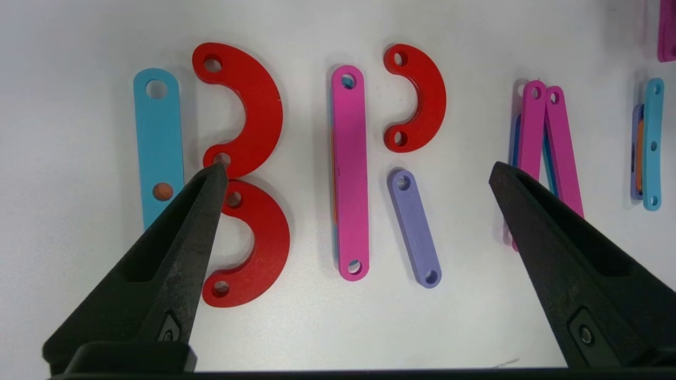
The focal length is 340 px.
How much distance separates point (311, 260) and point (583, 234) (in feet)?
0.501

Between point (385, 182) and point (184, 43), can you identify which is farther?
point (385, 182)

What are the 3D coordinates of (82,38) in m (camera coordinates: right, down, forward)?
(-0.121, -0.072, 0.162)

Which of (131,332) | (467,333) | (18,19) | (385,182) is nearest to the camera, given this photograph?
(131,332)

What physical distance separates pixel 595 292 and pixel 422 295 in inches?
7.15

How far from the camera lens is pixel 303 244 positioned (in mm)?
210

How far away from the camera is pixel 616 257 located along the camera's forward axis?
8.0 cm

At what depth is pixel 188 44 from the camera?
0.585 ft

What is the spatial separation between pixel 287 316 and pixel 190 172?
0.344ft

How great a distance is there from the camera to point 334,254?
218 millimetres

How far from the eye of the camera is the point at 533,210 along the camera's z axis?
9.6cm

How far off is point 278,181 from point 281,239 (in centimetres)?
3.4

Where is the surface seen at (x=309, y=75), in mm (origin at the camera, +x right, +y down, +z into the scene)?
(-15, -66, 202)

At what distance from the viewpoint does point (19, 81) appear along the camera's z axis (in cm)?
15.6

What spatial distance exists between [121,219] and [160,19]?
0.105 m

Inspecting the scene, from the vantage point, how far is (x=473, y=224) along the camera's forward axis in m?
0.256

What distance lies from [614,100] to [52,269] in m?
0.426

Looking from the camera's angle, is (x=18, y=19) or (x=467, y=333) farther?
(x=467, y=333)

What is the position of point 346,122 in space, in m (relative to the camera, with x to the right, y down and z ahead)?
(0.007, -0.039, 0.205)

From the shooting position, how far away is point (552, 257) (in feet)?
0.289

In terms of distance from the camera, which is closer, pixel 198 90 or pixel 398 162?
pixel 198 90

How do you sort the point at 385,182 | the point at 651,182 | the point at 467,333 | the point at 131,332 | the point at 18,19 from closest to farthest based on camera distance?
the point at 131,332, the point at 18,19, the point at 385,182, the point at 467,333, the point at 651,182

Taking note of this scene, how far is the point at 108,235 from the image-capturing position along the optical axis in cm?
17.3
